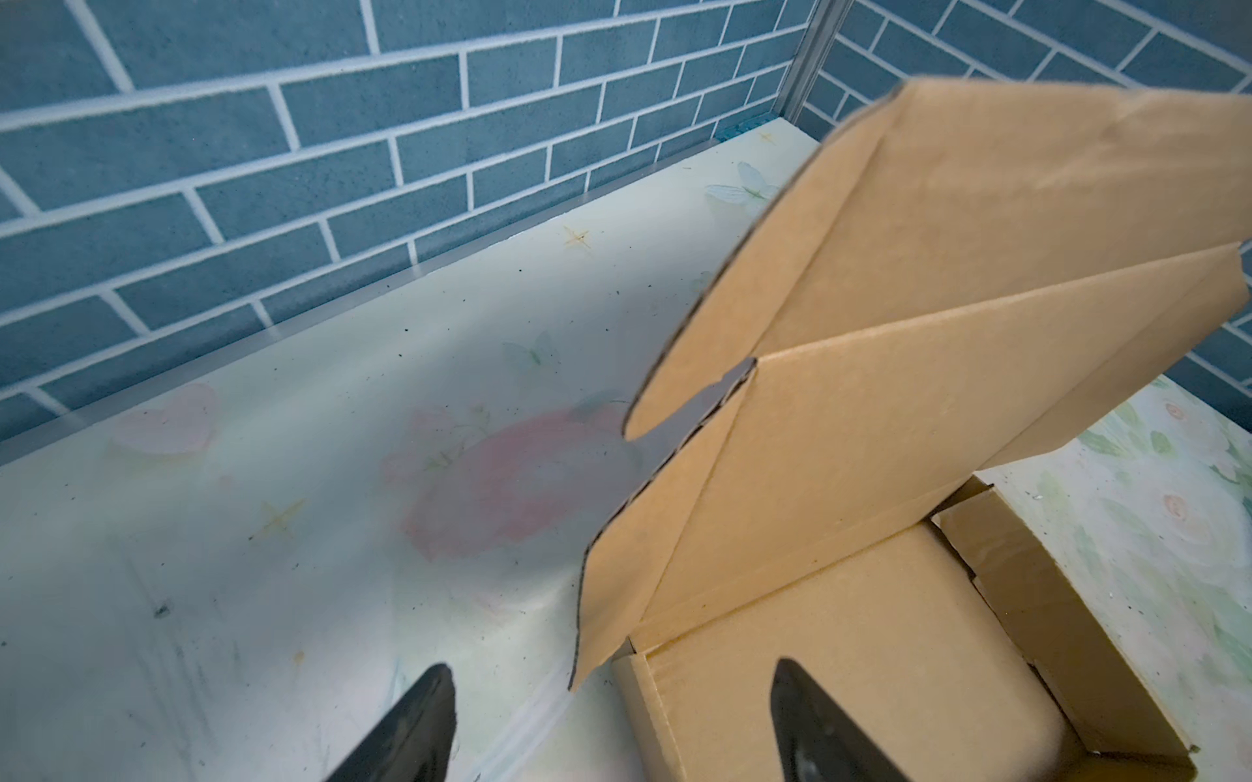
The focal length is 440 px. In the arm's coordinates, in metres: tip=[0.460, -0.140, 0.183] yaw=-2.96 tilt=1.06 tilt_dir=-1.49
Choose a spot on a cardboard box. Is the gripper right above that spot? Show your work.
Cardboard box: pixel (988, 262)
Where the gripper would land: (547, 716)
Error right in the picture ≈ 0.071 m
Error up in the picture ≈ 0.067 m
Picture right, in the arm's axes = (cos(yaw), sin(yaw)) = (cos(-2.96), sin(-2.96)) = (-0.984, -0.181)
Picture up, in the arm's axes = (-sin(yaw), cos(yaw)) = (0.181, -0.984)
Move = error right × picture right + error up × picture up = 0.071 × (-0.984, -0.181) + 0.067 × (0.181, -0.984) = (-0.058, -0.079) m
Target = tip + move = (0.460, -0.140) + (-0.058, -0.079) = (0.402, -0.219) m
Distance to move = √((-0.058)² + (-0.079)²) = 0.098 m
Lined up (within 0.02 m)? 0.098 ≥ 0.02, so no
